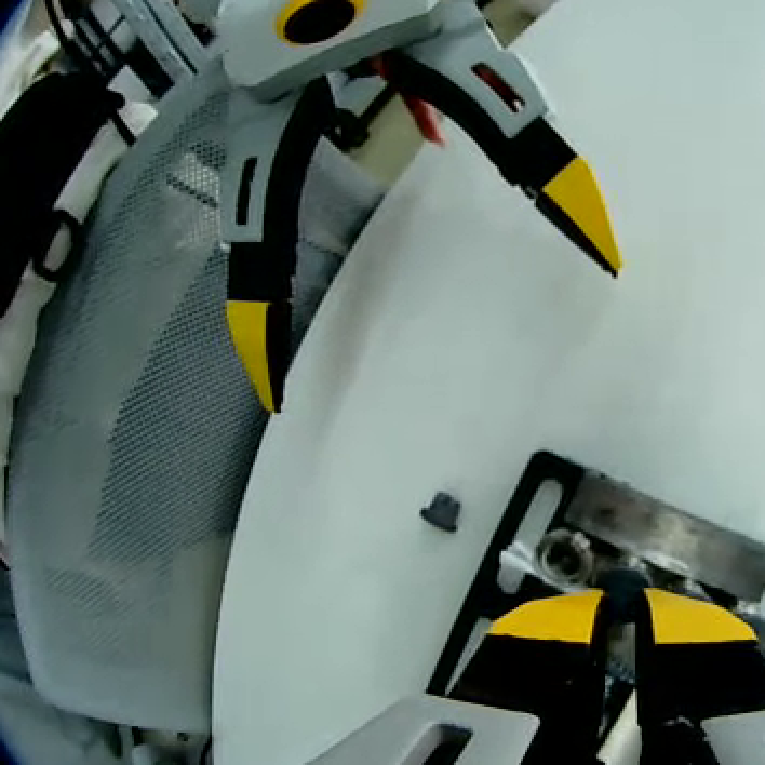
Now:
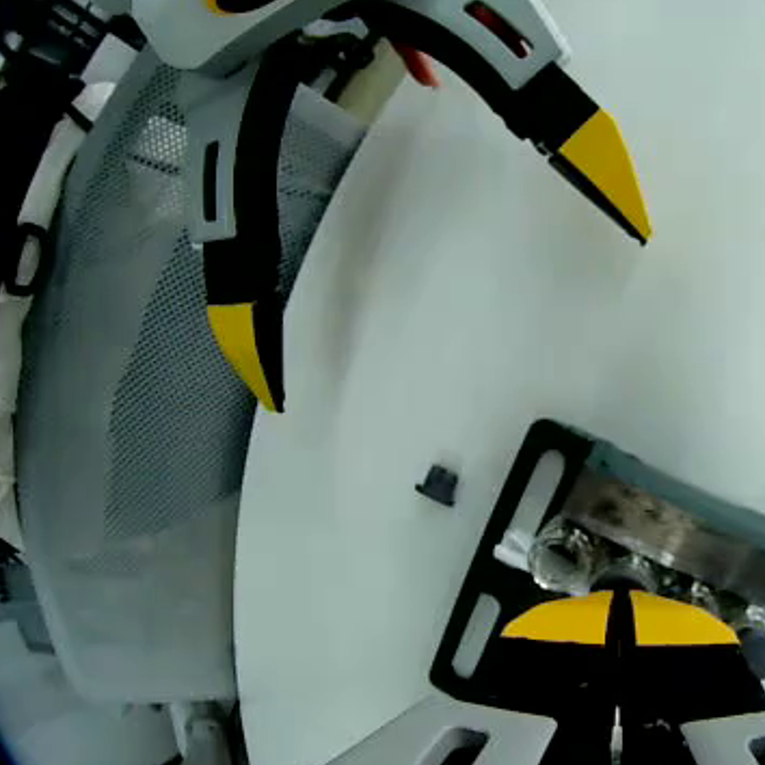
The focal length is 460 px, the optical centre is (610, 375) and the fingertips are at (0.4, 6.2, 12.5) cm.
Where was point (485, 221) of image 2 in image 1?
[485, 275]
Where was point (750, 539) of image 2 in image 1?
[738, 542]
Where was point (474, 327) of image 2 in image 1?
[477, 368]
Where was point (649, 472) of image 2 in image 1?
[640, 492]
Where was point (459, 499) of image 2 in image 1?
[462, 525]
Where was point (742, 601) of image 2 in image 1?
[732, 598]
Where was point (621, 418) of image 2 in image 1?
[611, 447]
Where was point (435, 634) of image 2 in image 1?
[432, 656]
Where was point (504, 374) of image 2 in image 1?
[502, 411]
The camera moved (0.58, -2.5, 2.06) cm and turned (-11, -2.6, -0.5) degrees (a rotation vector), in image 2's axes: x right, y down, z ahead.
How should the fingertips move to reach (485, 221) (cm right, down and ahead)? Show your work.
In image 1: (485, 275)
Lens distortion: too large to triangulate
Depth ≈ 20.3 cm
Right of the camera ≈ -5.9 cm
Down from the camera ≈ -7.3 cm
Offset = (right, down, depth) - fingertips = (-5.9, -7.3, 20.3) - (0.4, 6.2, 12.5) = (-6.3, -13.5, 7.8) cm
Would closing now pinch that exact spot? no
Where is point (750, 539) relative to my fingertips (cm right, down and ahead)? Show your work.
In image 1: (738, 542)
Lens distortion: noticeable, but triangulation still works here
Corrected for the turn = (738, 542) rotated by (11, 2.6, 0.5) degrees = (753, 450)
Shift in y = 450 - 539 = -89 px
Pixels from centre = 450 - 375 = 75 px
Depth = (focal length × move down - pixels from centre × move ahead) / shift = (460 × (-2.5) - 75 × 2.06) / (-89) = (-1150 - 154.5) / (-89) = -1304.5 / (-89) = 14.7 cm
Right of the camera ≈ 4.8 cm
Down from the camera ≈ 5.6 cm
Offset = (right, down, depth) - fingertips = (4.8, 5.6, 14.7) - (0.4, 6.2, 12.5) = (4.4, -0.6, 2.2) cm
Would closing now pinch that exact spot? no
